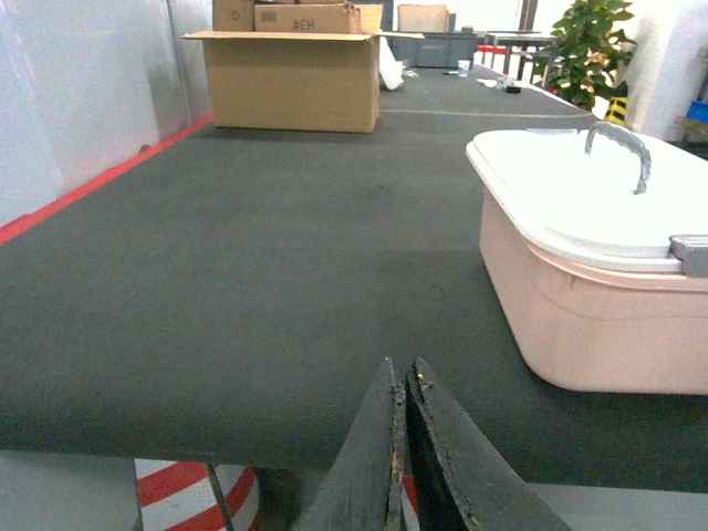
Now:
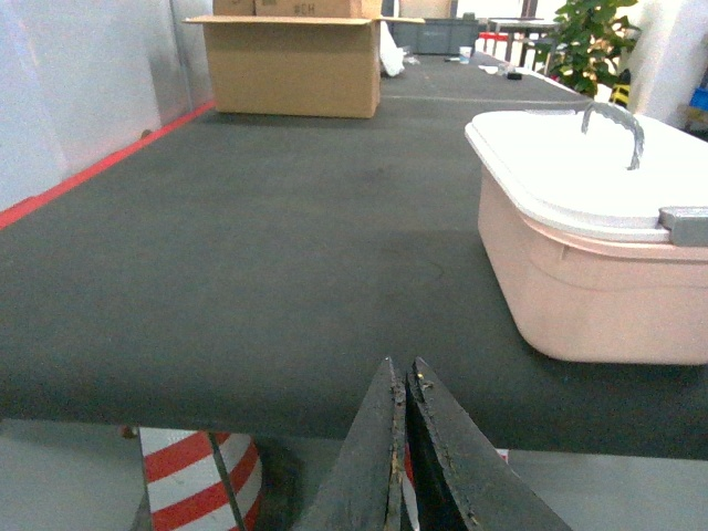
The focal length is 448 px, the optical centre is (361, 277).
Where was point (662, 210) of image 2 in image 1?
[672, 239]
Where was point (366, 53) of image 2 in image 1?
[366, 68]
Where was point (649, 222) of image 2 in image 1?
[660, 252]
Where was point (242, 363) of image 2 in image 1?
[238, 392]
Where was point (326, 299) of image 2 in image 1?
[325, 323]
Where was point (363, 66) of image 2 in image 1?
[362, 82]
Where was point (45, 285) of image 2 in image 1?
[37, 308]
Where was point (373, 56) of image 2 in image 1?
[372, 72]
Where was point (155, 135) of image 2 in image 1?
[153, 150]
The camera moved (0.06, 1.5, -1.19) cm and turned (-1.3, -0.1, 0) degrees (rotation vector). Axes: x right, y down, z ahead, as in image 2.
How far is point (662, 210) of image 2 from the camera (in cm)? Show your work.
In image 1: (672, 239)
Lens distortion: small
With the camera's turn undone = (672, 239) rotated by (1.3, 0.1, 0) degrees = (674, 229)
Parallax in y = 229 - 210 = 19 px
Pixels from centre = 229 - 277 = -48 px
Depth = (focal length * move down - pixels from centre * move ahead) / parallax = (448 * 1.5 - (-48) * (-1.19)) / 19 = (672 - 57.12) / 19 = 614.88 / 19 = 32.4 cm
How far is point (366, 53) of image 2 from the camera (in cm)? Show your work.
In image 1: (366, 68)
Lens distortion: small
With the camera's turn undone = (366, 68) rotated by (1.3, 0.1, 0) degrees = (367, 55)
Parallax in y = 55 - 53 = 2 px, too small to triangulate
Depth by eye: about 118.0 cm
